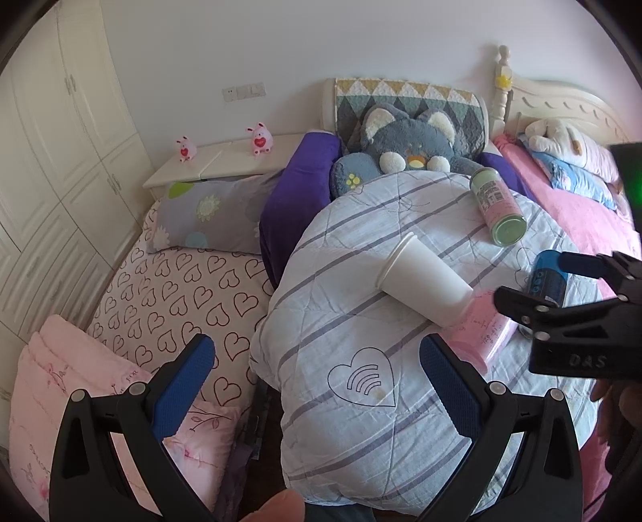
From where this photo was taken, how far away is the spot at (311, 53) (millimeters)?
about 831 millimetres
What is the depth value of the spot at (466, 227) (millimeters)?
about 326 millimetres
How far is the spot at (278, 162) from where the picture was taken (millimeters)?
about 1005 millimetres
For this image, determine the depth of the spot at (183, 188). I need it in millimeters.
about 1005 millimetres
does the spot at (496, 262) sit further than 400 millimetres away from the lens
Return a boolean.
false
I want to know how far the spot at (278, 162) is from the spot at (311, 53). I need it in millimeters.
about 575 millimetres
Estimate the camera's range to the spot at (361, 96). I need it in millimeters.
about 824 millimetres
